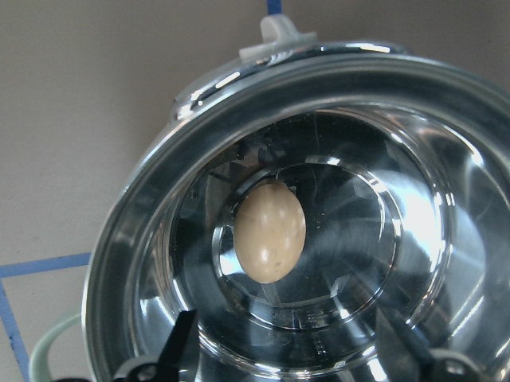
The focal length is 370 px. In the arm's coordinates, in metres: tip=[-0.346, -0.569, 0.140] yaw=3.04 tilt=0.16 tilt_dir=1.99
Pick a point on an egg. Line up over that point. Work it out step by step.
Egg: at (269, 227)
Where the gripper would land: (258, 222)
Gap right in the picture ≈ -0.006 m, after correcting for the viewing angle (in raw pixels, the point is right of the landing spot)
Gap up in the picture ≈ 0.044 m
Picture right, in the arm's axes = (cos(yaw), sin(yaw)) = (cos(3.04), sin(3.04)) = (-0.995, 0.101)
Picture up, in the arm's axes = (-sin(yaw), cos(yaw)) = (-0.101, -0.995)
Move = gap right · picture right + gap up · picture up = -0.006 · (-0.995, 0.101) + 0.044 · (-0.101, -0.995) = (0.002, -0.044) m
Goal = tip + move = (-0.346, -0.569) + (0.002, -0.044) = (-0.344, -0.613) m
Length of the move = √(0.002² + (-0.044)²) = 0.044 m
Lined up already (within 0.02 m)? 0.044 ≥ 0.02, so no
